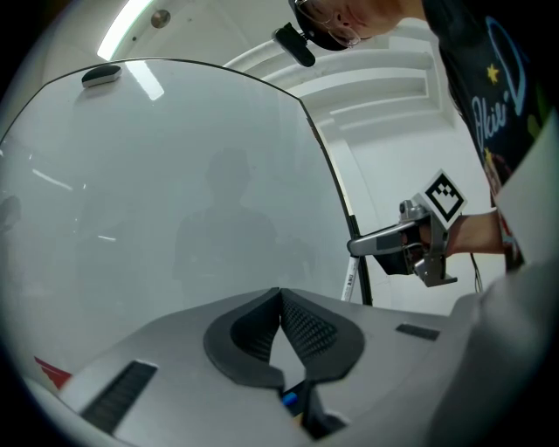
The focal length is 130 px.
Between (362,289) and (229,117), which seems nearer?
(229,117)

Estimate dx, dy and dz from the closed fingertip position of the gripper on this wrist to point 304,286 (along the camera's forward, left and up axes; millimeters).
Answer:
(105, -35, -59)

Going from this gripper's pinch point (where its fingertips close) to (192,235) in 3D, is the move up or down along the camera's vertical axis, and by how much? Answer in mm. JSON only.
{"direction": "up", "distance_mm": 37}

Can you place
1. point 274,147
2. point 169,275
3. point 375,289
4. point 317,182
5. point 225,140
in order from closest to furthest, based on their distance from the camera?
point 169,275
point 225,140
point 274,147
point 317,182
point 375,289

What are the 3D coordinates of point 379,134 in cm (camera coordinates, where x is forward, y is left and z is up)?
(60.6, -61.4, 54.9)

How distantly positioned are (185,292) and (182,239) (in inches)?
2.56

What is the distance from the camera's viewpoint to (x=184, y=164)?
0.537 ft

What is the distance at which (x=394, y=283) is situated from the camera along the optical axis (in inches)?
18.75

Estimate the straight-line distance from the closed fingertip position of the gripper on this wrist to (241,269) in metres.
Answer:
0.087

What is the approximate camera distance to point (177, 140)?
163 mm

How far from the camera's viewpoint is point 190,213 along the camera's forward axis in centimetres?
15.5

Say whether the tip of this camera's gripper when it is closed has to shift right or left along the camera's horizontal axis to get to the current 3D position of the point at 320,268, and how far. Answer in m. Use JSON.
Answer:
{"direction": "right", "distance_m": 0.071}

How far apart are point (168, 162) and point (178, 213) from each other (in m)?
0.083

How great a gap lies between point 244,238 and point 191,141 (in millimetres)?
187

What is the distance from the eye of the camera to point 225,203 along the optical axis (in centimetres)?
18.4

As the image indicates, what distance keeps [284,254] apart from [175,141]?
26.1 cm

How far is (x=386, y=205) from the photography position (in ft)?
1.856

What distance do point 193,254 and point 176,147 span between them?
6.73 inches

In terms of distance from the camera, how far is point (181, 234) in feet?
0.467

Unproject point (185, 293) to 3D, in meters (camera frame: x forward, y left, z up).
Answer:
(0.126, 0.112, -0.085)

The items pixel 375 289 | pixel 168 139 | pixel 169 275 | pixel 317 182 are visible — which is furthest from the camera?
pixel 375 289

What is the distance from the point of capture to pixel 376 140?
0.612 m

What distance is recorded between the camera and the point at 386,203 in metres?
0.566

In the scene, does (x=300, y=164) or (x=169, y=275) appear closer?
(x=169, y=275)

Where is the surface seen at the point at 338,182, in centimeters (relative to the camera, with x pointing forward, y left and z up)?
(38.2, -18.3, 12.8)

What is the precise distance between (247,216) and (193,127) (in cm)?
19.5

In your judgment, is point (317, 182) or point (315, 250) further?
point (317, 182)
